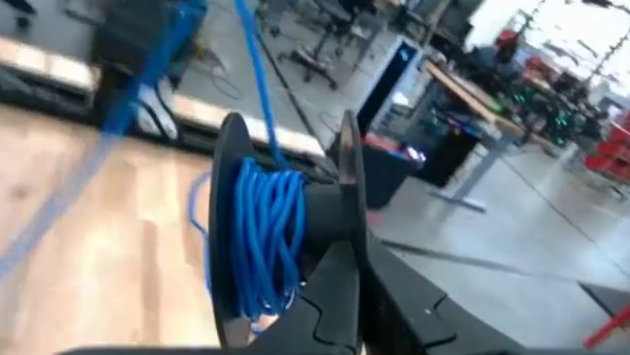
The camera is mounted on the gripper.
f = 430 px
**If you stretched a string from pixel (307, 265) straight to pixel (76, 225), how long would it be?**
387 millimetres

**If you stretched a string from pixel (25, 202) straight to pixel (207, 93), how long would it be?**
2412 millimetres

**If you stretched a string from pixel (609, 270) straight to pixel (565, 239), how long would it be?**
425 millimetres

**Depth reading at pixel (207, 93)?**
2730 millimetres

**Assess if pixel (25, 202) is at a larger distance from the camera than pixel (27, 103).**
No

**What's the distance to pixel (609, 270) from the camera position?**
3656 millimetres

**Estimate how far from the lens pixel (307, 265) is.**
120 millimetres

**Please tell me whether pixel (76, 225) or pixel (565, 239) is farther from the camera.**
Pixel (565, 239)

